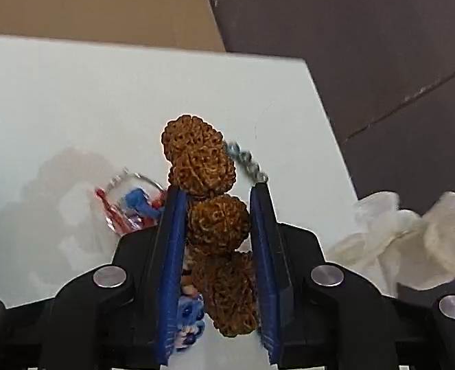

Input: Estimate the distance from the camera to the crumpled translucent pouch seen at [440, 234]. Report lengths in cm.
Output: Approx. 18.6 centimeters
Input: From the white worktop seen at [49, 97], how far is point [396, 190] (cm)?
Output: Approx. 62.8 centimeters
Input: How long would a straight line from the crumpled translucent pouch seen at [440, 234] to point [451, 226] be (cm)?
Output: Approx. 0.6 centimeters
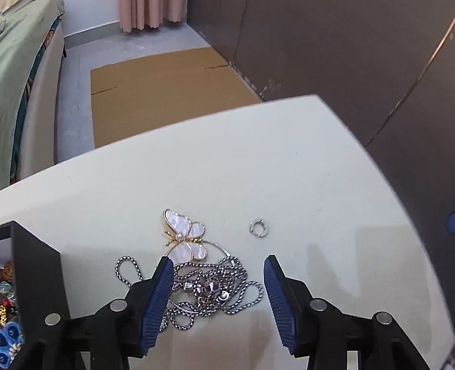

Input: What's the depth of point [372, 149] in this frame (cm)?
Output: Approx. 56.1 centimeters
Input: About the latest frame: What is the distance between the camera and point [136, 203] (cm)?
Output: Approx. 16.2 centimeters
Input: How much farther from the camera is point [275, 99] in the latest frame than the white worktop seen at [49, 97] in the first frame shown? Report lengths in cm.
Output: 66.0 centimeters
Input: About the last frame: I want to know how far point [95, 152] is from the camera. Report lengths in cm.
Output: Approx. 17.9 centimeters
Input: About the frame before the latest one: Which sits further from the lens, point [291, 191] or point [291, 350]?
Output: Point [291, 191]
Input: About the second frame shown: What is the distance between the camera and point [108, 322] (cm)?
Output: Approx. 6.1 centimeters
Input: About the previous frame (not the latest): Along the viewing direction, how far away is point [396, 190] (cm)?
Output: Approx. 70.4 centimeters
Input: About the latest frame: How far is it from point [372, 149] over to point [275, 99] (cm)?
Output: Approx. 45.9 centimeters
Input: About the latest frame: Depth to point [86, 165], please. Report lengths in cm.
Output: Approx. 17.0 centimeters
